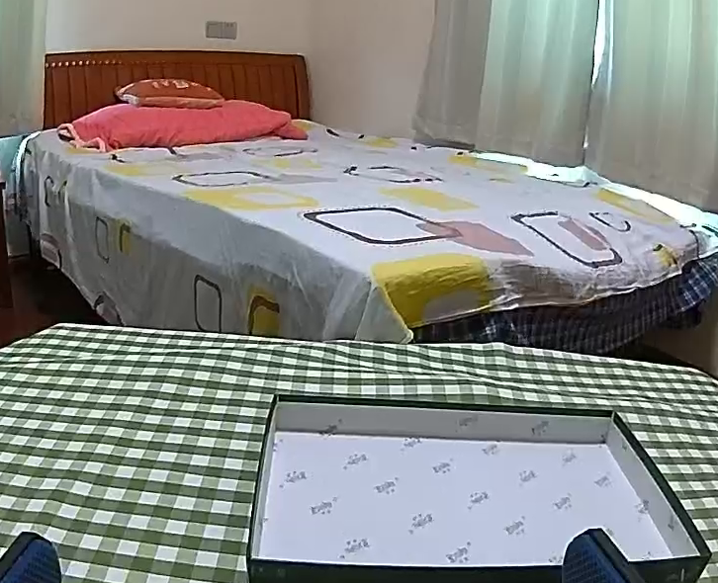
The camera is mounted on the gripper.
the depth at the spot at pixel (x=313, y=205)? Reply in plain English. 113.6 centimeters or so.
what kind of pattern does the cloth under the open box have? green and white checks
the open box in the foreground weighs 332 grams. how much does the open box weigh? the open box weighs 332 grams.
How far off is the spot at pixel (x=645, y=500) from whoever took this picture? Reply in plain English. About 46.4 centimeters from the camera.
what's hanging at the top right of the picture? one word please curtain
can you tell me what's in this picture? a bedroom with a made bed by curtained windows, and an empty open box on a cloth-covered surface in front.
